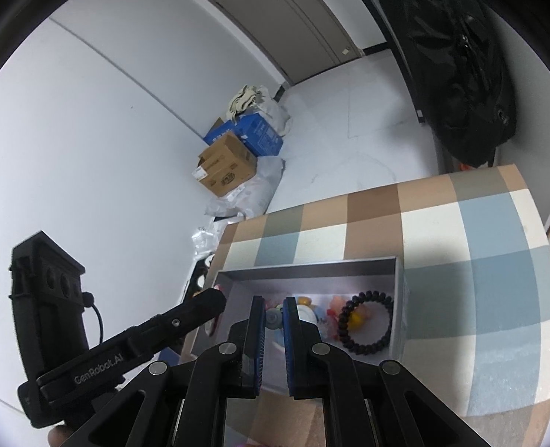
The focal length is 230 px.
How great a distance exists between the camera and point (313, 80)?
1.91m

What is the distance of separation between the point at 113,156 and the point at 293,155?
959 millimetres

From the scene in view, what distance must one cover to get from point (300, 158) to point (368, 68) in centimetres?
113.1

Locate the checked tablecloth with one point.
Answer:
(490, 283)

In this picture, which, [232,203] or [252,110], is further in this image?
[252,110]

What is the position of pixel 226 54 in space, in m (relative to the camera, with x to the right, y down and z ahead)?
(-0.419, -1.493, 1.570)

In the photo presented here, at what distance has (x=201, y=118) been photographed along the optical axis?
129.4 cm

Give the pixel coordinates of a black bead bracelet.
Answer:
[366, 322]

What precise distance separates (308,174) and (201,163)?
1.823ft

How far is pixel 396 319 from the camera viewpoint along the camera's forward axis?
106 mm

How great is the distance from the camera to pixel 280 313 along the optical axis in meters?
0.12

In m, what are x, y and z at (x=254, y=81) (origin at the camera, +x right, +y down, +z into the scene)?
(-0.189, -1.311, 1.808)

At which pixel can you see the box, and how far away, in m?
(305, 268), 0.175 m

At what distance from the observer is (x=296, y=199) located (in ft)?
3.38

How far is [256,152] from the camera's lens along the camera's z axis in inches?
49.27

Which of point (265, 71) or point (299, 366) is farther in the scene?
point (265, 71)

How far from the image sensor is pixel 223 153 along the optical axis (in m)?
1.04

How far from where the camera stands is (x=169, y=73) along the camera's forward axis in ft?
3.67

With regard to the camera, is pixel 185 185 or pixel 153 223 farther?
pixel 185 185

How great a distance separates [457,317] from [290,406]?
163 mm
